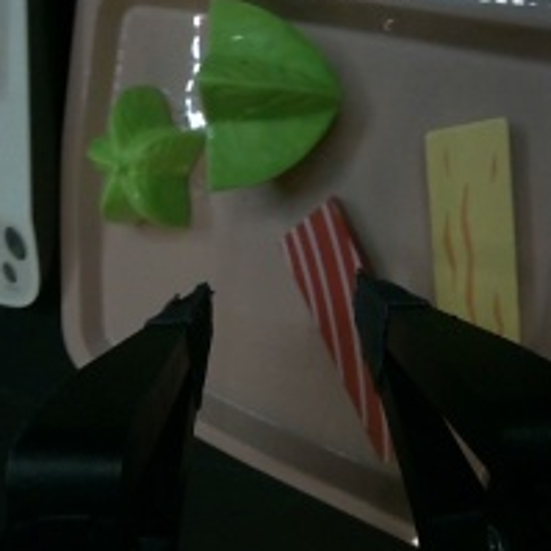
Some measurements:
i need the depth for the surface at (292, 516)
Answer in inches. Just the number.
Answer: 10
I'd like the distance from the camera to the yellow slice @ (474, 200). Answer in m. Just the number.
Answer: 0.18
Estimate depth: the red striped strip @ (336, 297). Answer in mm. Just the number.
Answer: 203
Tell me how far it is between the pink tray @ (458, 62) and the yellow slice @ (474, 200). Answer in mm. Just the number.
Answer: 44
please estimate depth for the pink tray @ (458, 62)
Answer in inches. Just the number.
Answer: 7
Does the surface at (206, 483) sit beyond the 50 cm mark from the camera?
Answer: no
